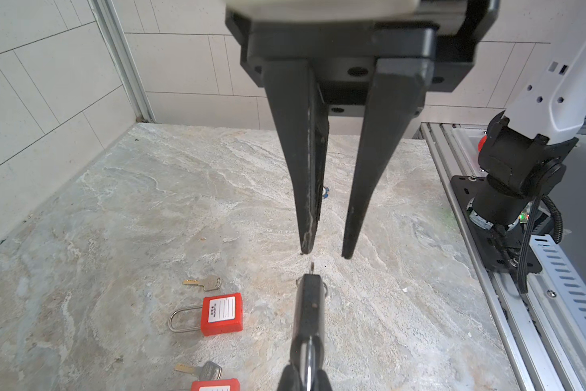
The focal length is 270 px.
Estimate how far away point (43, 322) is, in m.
0.335
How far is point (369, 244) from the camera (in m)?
0.414
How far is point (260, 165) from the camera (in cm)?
55.7
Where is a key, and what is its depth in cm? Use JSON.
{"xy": [209, 372], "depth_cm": 29.1}
